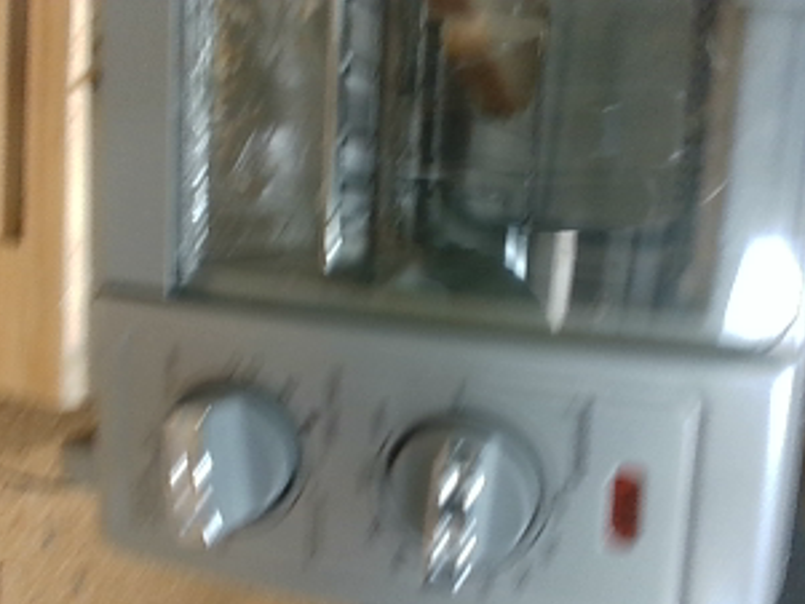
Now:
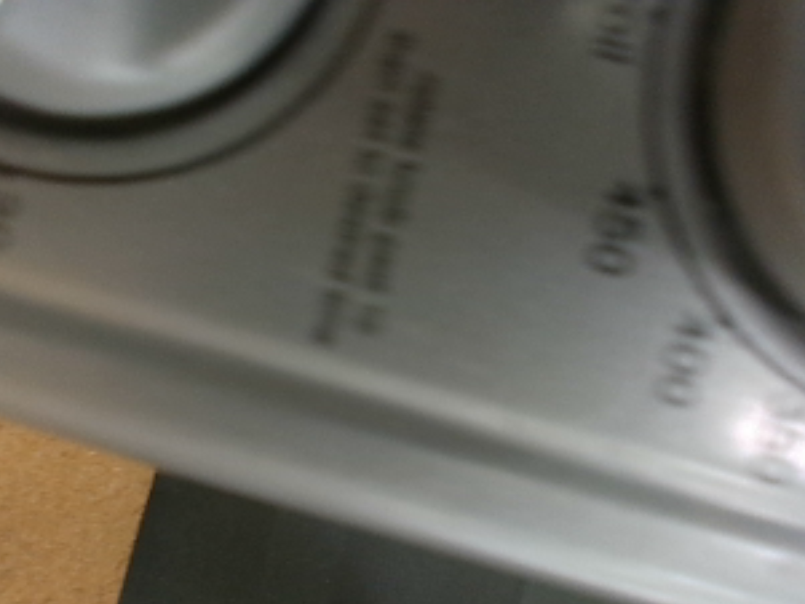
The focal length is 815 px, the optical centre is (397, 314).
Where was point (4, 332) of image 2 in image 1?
[228, 576]
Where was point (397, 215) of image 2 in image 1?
[313, 538]
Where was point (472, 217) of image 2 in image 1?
[331, 537]
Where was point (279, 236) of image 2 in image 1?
[286, 546]
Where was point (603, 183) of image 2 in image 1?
[361, 525]
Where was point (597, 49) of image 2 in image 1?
[353, 492]
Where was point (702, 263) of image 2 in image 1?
[390, 543]
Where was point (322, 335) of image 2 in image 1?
[302, 570]
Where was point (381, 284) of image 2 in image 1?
[313, 556]
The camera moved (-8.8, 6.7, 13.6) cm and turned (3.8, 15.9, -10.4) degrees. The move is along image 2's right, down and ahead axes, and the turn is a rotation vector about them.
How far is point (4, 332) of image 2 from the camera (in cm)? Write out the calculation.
In image 1: (228, 576)
Lens distortion: small
Corrected for the turn = (228, 576) rotated by (-3.8, -15.9, 10.4) degrees = (-95, 609)
Disparity in y = 609 − 332 = 277 px
Pixels from centre = 609 − 314 = 295 px
Depth = (focal length × move down − pixels from centre × move ahead) ÷ disparity = (815 × 6.7 − 295 × 13.6) ÷ 277 = (5460.5 − 4012) ÷ 277 = 1448.5 ÷ 277 = 5.2 cm
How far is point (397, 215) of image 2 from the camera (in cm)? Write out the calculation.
In image 1: (313, 538)
Lens distortion: small
Corrected for the turn = (313, 538) rotated by (-3.8, -15.9, 10.4) degrees = (18, 575)
Disparity in x = 18 − 397 = -379 px
Pixels from centre = 18 − 397 = -379 px
Depth = (focal length × move right − pixels from centre × move ahead) ÷ disparity = (815 × (-8.8) − (-379) × 13.6) ÷ (-379) = (-7172 − (-5154.4)) ÷ (-379) = -2017.6 ÷ (-379) = 5.3 cm
